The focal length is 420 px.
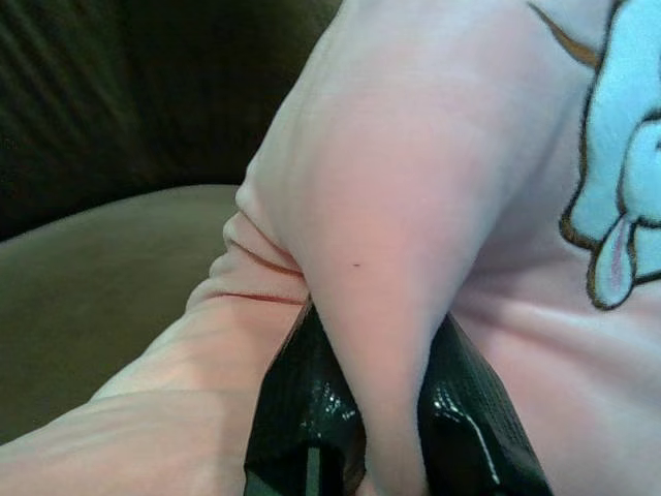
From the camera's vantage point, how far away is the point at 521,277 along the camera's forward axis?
10.1cm

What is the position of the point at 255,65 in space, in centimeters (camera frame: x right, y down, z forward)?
(-8.3, -19.5, 44.6)

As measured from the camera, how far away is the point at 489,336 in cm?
10.2

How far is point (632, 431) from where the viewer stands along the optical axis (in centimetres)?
9.9

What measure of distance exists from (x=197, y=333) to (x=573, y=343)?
107 millimetres

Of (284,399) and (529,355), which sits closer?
(284,399)

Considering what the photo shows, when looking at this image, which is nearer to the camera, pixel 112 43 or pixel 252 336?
pixel 252 336

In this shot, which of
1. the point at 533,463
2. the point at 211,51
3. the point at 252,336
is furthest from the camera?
the point at 211,51

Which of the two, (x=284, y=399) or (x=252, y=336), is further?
(x=252, y=336)

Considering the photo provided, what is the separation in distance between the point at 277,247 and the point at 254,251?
0.01 metres

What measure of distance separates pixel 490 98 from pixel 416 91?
1.4cm

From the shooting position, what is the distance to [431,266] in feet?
0.21

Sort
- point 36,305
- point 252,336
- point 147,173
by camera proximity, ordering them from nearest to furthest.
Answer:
point 252,336 → point 36,305 → point 147,173

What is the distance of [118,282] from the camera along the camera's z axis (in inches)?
13.89

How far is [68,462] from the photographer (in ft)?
0.30

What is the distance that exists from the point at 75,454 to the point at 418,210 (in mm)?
93

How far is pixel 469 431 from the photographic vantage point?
2.28 inches

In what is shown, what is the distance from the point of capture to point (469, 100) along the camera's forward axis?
74 mm

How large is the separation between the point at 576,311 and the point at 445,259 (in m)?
0.06

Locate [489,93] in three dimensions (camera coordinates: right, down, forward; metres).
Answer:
(0.028, -0.028, 0.076)

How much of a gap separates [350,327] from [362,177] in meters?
0.02

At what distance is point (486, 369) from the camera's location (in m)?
0.07

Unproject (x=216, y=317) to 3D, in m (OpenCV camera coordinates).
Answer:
(-0.037, 0.022, 0.135)
